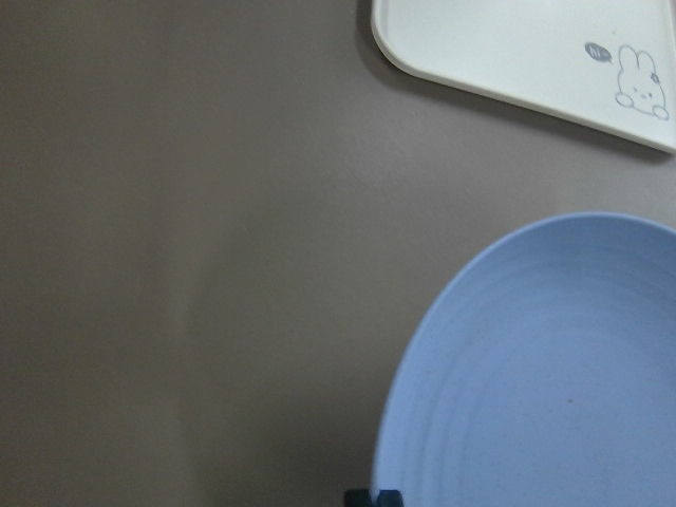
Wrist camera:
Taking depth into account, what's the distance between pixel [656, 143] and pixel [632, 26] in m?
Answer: 0.115 m
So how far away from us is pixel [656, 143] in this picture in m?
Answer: 0.417 m
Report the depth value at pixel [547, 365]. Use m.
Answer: 0.203 m
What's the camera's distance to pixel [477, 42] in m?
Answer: 0.367 m
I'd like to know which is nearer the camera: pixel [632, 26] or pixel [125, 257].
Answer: pixel [125, 257]
